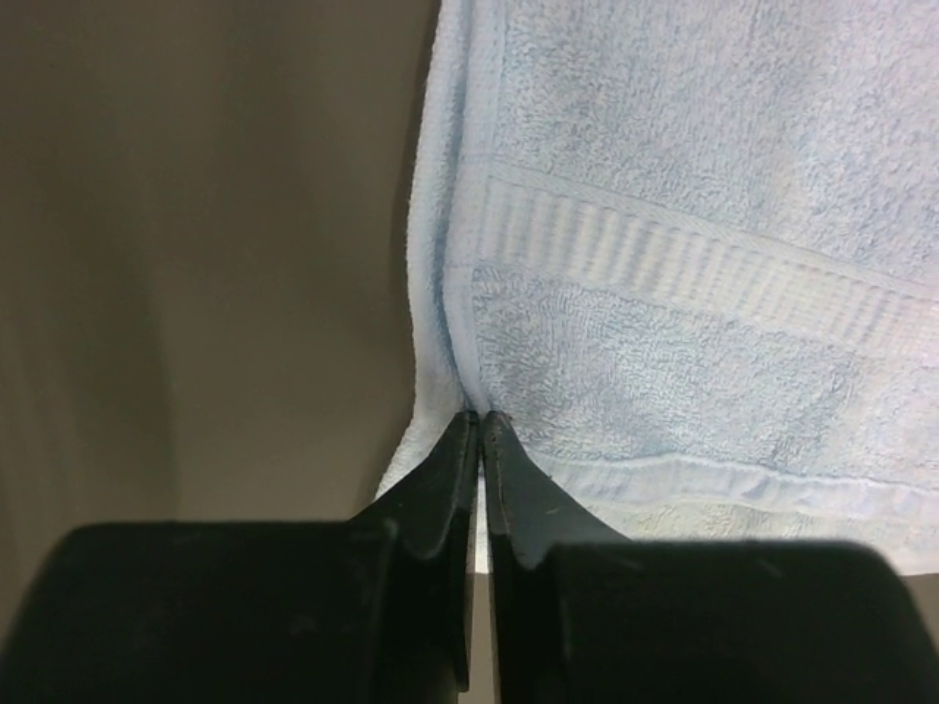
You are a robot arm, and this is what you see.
From the end effector fingertips to the towel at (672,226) it is 0.071 m.
